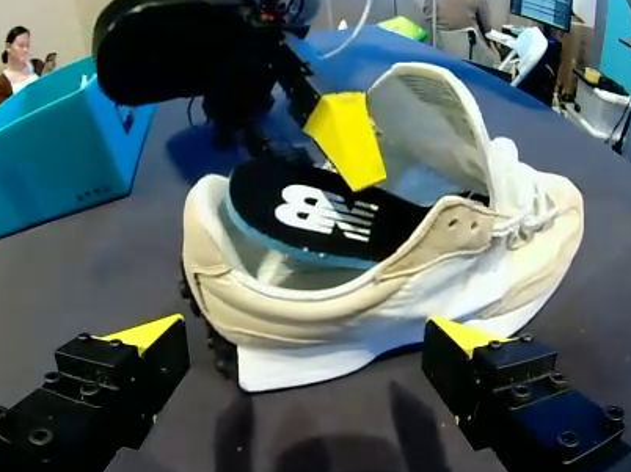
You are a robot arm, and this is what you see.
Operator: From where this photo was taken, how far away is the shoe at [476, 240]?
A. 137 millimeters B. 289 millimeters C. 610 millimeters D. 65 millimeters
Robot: A
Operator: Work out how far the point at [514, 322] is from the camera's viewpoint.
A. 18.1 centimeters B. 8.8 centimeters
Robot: A
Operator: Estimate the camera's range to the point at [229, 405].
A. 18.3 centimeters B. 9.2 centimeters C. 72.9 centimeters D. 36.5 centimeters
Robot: A
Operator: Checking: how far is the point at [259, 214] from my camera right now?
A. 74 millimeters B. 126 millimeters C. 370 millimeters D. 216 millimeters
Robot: B
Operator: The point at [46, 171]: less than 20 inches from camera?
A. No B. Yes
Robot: B
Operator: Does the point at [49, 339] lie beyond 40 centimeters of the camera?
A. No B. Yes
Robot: A
